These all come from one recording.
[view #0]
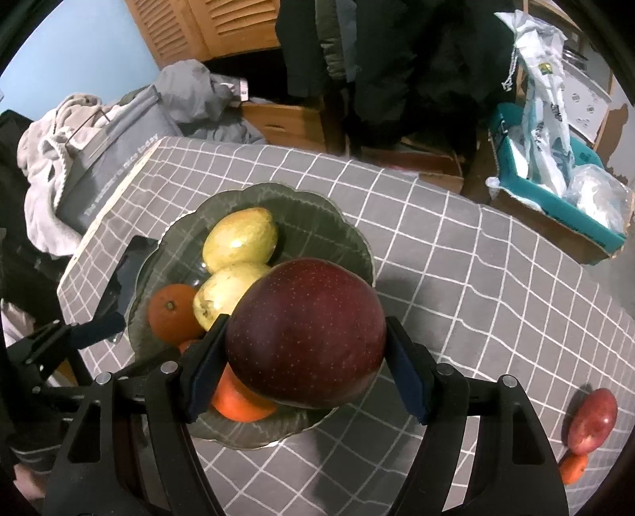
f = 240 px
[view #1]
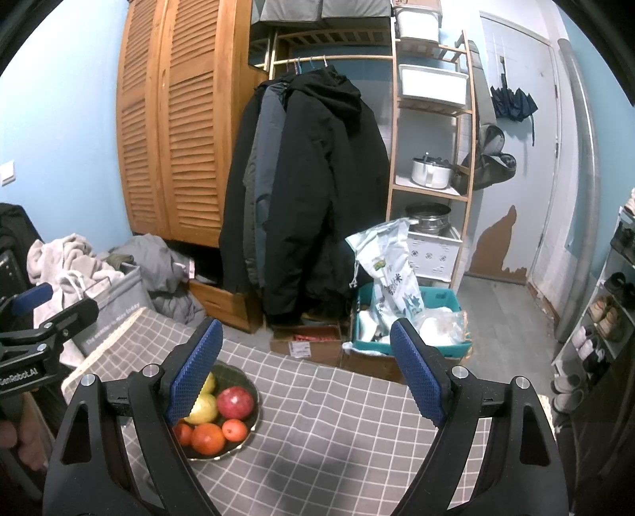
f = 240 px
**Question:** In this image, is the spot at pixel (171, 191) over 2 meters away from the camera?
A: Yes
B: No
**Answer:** B: No

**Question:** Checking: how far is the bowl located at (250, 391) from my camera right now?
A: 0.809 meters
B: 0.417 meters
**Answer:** B: 0.417 meters

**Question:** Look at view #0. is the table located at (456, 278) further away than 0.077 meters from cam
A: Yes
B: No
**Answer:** A: Yes

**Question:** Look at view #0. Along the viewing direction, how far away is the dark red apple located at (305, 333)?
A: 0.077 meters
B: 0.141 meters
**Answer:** A: 0.077 meters

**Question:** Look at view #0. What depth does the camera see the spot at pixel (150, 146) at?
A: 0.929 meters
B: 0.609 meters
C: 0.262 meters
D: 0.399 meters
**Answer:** D: 0.399 meters

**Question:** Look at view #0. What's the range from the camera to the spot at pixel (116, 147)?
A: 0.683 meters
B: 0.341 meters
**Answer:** B: 0.341 meters

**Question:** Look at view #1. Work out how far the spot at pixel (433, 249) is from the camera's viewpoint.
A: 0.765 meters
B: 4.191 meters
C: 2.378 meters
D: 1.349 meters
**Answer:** A: 0.765 meters

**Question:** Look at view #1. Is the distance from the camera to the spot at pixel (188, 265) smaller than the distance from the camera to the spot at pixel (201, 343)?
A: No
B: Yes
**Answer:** A: No

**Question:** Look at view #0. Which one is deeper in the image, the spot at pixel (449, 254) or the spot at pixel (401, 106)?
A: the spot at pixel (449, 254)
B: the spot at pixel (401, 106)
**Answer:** B: the spot at pixel (401, 106)

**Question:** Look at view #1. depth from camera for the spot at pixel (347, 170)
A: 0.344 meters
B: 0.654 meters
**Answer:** B: 0.654 meters

